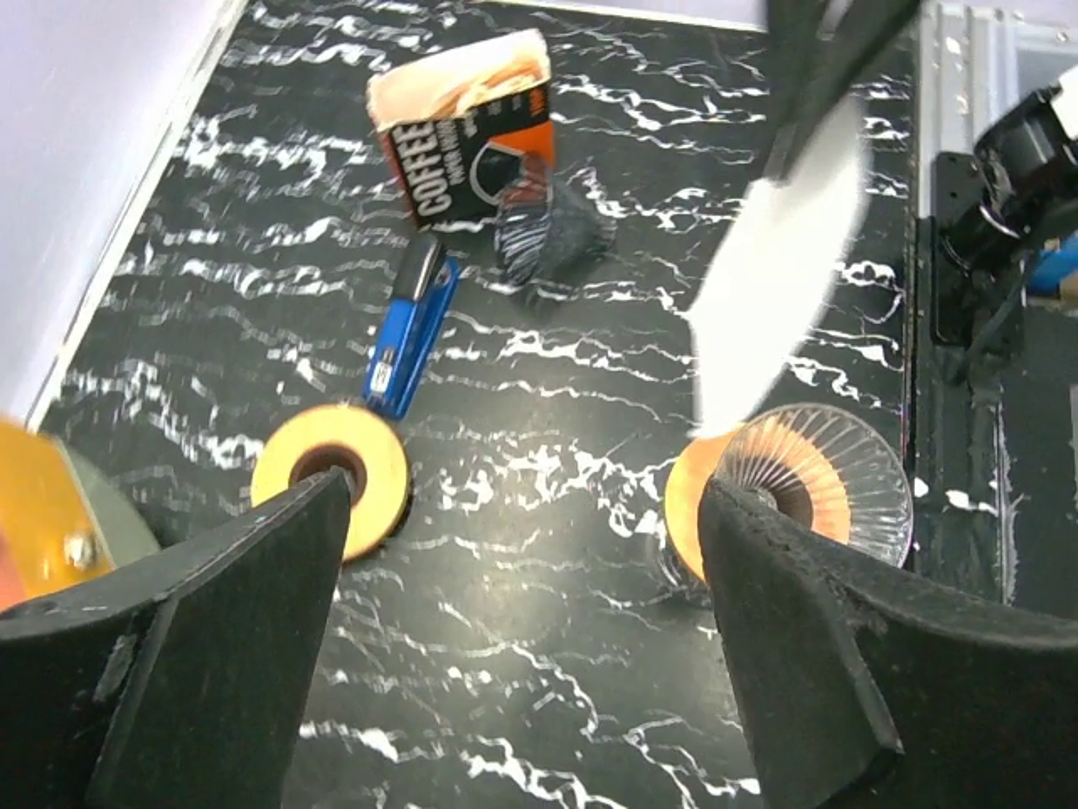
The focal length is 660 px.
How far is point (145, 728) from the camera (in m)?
0.07
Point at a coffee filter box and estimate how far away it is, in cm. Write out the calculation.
Location: (458, 113)
Edge pixels: (388, 155), (549, 111)
Size in the image = √((549 - 388)² + (155 - 111)²) = 167 px
Actual size ≈ 13.0 cm
Distance = focal length · actual size / size in the image = 660 · 13.0 / 167 = 51.4 cm
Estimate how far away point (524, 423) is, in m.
0.54
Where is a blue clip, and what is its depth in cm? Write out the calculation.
Location: (428, 277)
Edge pixels: (375, 412), (440, 244)
Size in the image = √((440 - 375)² + (412 - 244)²) = 180 px
Actual size ≈ 14.5 cm
Distance = focal length · actual size / size in the image = 660 · 14.5 / 180 = 53.2 cm
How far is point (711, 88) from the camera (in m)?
0.65
